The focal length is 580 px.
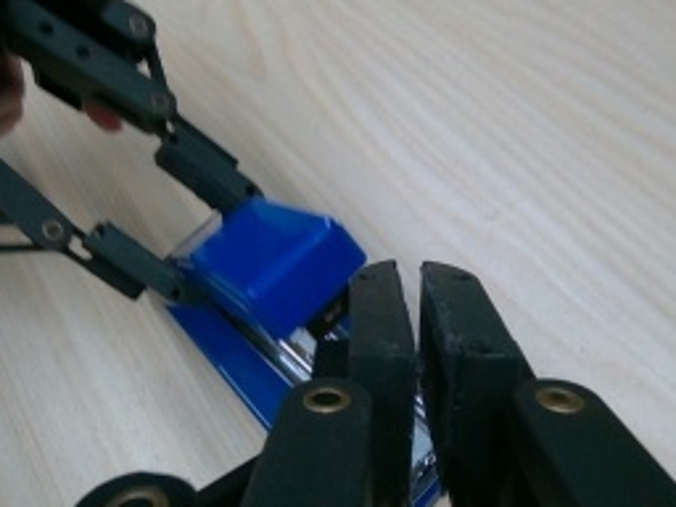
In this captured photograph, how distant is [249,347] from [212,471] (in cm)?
4.5

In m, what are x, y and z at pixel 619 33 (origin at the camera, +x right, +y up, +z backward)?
(0.131, 0.103, -0.265)

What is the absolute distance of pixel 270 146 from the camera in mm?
260

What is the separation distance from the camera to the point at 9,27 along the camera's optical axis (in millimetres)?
161

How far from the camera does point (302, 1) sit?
0.985 feet

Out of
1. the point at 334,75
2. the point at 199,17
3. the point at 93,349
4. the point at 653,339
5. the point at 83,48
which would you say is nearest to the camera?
the point at 83,48

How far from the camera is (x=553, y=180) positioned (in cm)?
23.4

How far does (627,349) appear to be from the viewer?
199mm

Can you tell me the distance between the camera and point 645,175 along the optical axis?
23.0 cm

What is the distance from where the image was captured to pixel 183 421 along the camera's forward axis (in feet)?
0.682

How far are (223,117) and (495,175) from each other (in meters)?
0.127

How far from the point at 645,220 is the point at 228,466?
0.599ft

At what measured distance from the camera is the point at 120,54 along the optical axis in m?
0.179

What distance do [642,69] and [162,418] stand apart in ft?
0.821

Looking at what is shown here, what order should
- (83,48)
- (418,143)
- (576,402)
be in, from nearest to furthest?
1. (576,402)
2. (83,48)
3. (418,143)

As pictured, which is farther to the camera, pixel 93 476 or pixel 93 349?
pixel 93 349

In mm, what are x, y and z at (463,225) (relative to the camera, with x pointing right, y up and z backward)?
(51, 11, -230)

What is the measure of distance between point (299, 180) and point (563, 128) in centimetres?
11.6

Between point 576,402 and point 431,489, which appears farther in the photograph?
point 431,489

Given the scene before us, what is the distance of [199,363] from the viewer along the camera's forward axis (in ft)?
0.712

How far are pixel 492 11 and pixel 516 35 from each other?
0.019 metres

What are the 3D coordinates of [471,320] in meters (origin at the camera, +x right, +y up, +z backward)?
(0.019, -0.010, -0.082)
